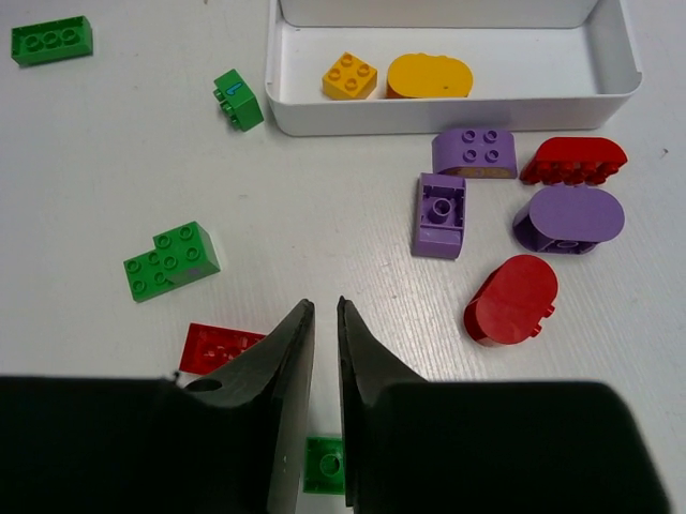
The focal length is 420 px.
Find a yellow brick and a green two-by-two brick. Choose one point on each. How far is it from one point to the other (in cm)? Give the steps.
Yellow brick: pixel (351, 77), depth: about 32.1 cm
Green two-by-two brick: pixel (182, 257), depth: about 28.4 cm
Difference across the image: about 18.0 cm
Depth difference = 32.1 - 28.4 = 3.7 cm
Straight-line distance = sqrt(difference across the image^2 + depth difference^2) = sqrt(18.0^2 + 3.7^2) = 18.4 cm
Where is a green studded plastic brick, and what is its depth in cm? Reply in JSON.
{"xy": [58, 40], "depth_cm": 36.1}
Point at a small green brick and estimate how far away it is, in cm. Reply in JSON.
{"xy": [325, 471], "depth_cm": 25.2}
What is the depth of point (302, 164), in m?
0.331
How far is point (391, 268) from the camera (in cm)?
30.6
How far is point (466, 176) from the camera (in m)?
0.319
